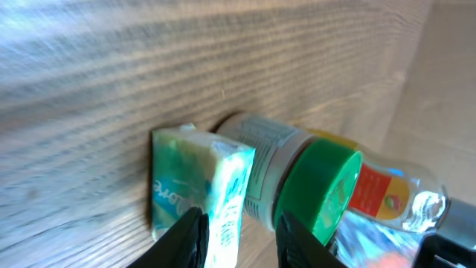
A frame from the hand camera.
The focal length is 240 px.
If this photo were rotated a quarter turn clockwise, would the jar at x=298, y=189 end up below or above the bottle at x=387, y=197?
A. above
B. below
A. above
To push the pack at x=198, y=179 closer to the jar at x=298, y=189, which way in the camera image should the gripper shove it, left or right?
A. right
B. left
A. right
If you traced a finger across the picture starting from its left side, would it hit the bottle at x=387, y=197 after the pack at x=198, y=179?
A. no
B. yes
B. yes
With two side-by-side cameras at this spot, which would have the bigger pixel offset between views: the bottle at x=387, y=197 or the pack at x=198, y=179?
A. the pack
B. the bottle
A. the pack
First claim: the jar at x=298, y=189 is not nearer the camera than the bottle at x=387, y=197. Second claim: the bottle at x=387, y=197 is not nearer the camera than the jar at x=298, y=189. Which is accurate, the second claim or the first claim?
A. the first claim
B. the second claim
B. the second claim
